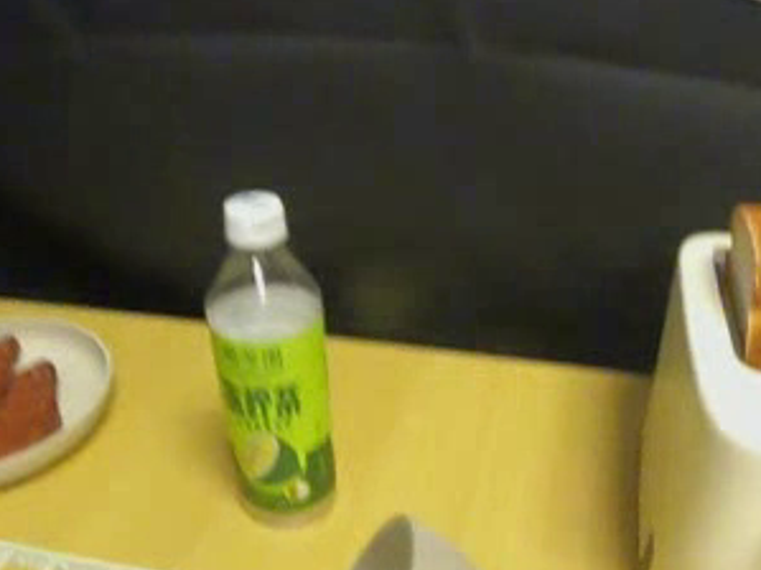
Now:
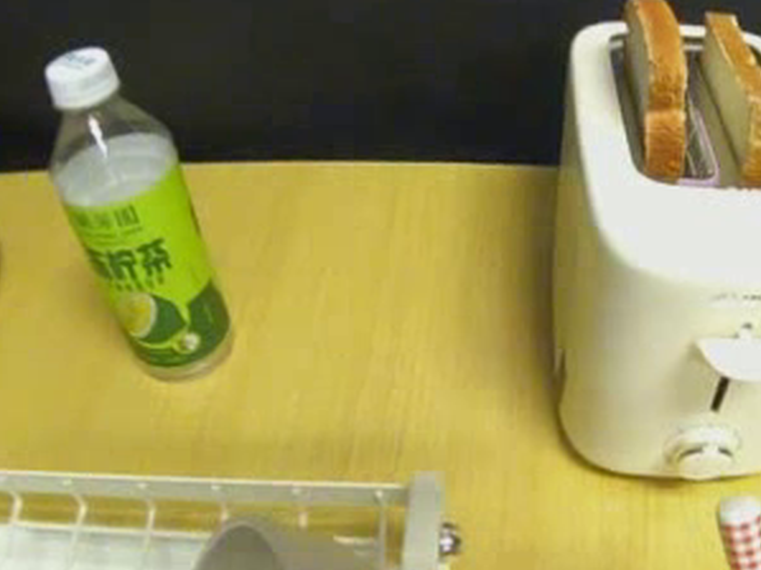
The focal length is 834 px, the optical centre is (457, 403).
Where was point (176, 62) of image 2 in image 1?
[318, 234]
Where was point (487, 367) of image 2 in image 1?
[574, 551]
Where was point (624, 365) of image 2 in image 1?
[713, 537]
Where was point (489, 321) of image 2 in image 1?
[580, 503]
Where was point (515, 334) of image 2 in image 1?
[602, 523]
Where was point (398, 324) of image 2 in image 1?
[495, 498]
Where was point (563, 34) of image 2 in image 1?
[671, 242]
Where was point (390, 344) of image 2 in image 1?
[486, 515]
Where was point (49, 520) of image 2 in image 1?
out of view
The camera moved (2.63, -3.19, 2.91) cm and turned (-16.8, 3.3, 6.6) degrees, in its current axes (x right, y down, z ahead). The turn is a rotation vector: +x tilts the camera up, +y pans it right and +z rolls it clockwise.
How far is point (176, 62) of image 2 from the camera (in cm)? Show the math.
In image 1: (318, 234)
Lens distortion: too large to triangulate
Depth: about 55.2 cm
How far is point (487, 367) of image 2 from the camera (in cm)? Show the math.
In image 1: (574, 551)
Lens distortion: too large to triangulate
Depth: about 45.2 cm
